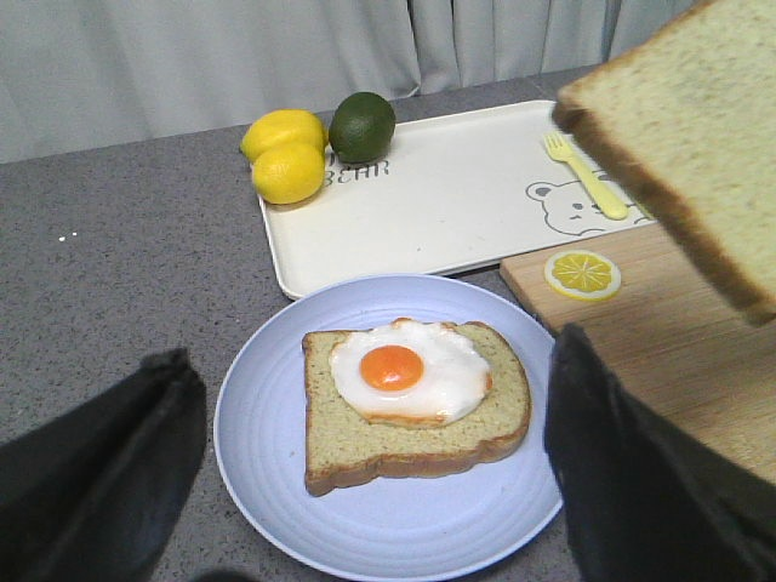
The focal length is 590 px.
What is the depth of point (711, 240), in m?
0.211
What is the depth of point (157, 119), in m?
0.703
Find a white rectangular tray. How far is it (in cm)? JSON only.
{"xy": [467, 193], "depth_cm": 59.1}
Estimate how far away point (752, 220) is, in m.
0.209
